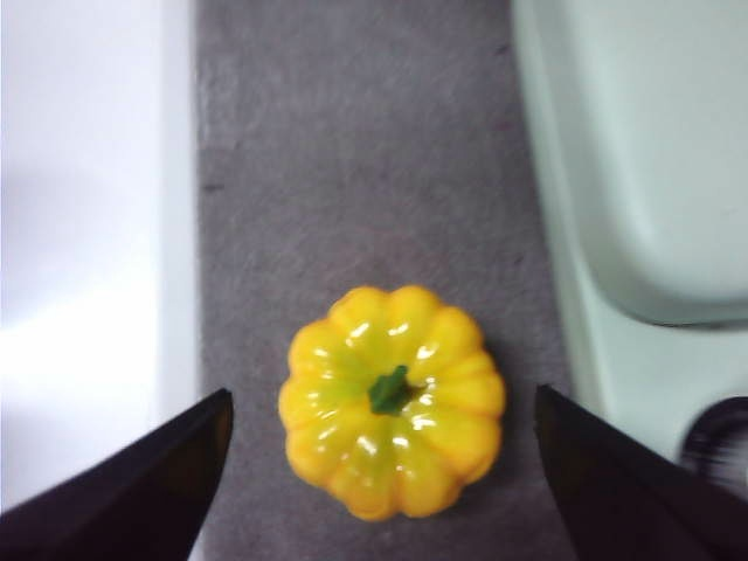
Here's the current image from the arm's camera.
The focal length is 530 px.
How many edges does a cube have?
Twelve.

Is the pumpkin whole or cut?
The pumpkin is whole.

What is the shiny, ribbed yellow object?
A toy or decorative pumpkin.

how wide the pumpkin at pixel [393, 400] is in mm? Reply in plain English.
The real width of the pumpkin at pixel [393, 400] is roughly 74 mm.

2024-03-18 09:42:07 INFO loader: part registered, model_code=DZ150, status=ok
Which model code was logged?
The logged model code is DZ150.

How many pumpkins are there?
Just one.

